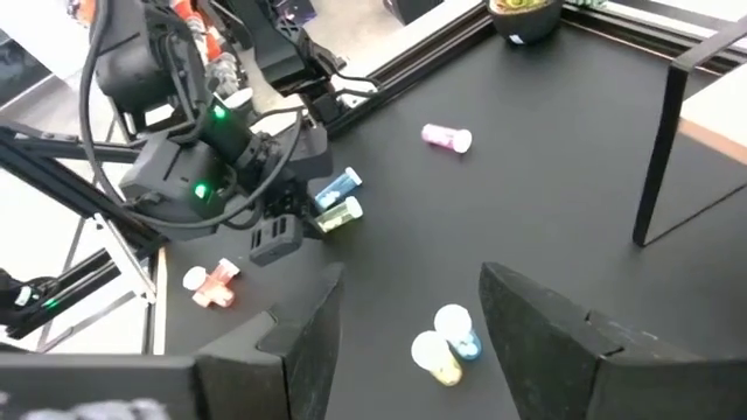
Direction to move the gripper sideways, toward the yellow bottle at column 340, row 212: left.
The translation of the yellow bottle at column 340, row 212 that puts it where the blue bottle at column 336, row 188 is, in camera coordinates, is 1 cm left, 3 cm up and 3 cm forward.
